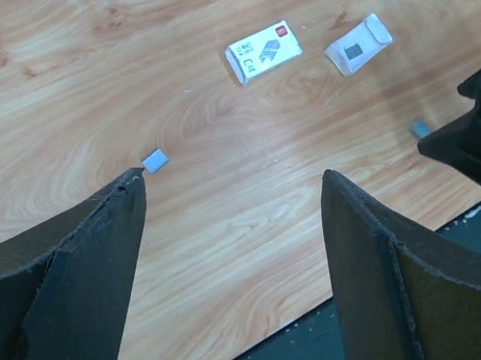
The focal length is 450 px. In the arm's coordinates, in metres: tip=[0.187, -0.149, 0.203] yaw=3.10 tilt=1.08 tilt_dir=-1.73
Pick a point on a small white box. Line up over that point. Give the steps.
Small white box: pixel (269, 48)
Spot straight below the gripper: (173, 191)
Gap right in the picture ≈ 0.070 m
Gap up in the picture ≈ 0.113 m
Picture right, in the arm's axes = (cos(yaw), sin(yaw)) = (cos(3.10), sin(3.10)) = (-0.999, 0.042)
Picture up, in the arm's axes = (-sin(yaw), cos(yaw)) = (-0.042, -0.999)
Move = gap right × picture right + gap up × picture up = 0.070 × (-0.999, 0.042) + 0.113 × (-0.042, -0.999) = (-0.075, -0.110) m
New position = tip + move = (0.187, -0.149) + (-0.075, -0.110) = (0.112, -0.259) m
Distance to move = √((-0.075)² + (-0.110)²) = 0.133 m
Already lined up (within 0.02 m)? 0.133 ≥ 0.02, so no
